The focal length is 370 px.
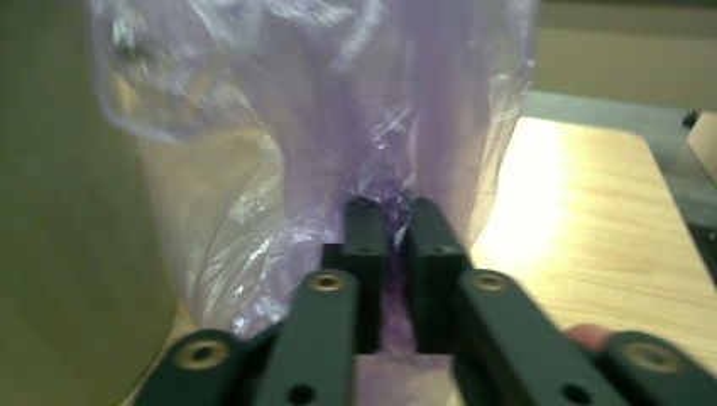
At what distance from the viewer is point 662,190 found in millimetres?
334

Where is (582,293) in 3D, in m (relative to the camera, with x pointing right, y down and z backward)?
(0.147, 0.060, -0.239)

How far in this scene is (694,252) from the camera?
0.881 ft

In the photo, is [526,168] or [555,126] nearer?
[526,168]

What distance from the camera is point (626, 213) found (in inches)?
12.09

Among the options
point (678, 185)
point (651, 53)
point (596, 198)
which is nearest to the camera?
point (596, 198)

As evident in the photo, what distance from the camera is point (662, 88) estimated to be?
1.329 m

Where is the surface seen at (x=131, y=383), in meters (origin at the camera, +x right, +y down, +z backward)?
(-0.126, 0.100, -0.203)

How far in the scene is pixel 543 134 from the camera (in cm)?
42.7

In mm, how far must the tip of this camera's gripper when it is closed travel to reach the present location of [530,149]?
343

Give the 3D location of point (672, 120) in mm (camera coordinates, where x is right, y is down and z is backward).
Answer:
(1779, -462, -2064)

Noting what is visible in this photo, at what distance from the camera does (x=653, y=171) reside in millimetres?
360

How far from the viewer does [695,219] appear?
1386 mm

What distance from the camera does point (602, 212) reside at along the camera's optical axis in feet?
1.013

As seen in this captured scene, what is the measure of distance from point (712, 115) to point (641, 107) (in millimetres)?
499

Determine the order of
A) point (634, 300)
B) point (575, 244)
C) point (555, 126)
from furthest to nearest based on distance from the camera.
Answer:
point (555, 126), point (575, 244), point (634, 300)

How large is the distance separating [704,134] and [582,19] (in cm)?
102.3

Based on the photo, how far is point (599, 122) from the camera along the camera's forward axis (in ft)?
6.716

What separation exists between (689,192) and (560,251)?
1.756 metres

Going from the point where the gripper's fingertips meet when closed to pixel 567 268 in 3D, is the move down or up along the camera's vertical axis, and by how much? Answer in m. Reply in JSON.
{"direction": "down", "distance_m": 0.040}

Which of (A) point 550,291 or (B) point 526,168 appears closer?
(A) point 550,291

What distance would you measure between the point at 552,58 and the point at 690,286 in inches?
55.46

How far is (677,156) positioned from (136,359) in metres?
2.291

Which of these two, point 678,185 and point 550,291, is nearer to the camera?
point 550,291

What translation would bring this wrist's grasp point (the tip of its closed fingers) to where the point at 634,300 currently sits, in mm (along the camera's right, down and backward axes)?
(170, 56, -122)

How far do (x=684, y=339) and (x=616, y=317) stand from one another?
3.4 centimetres
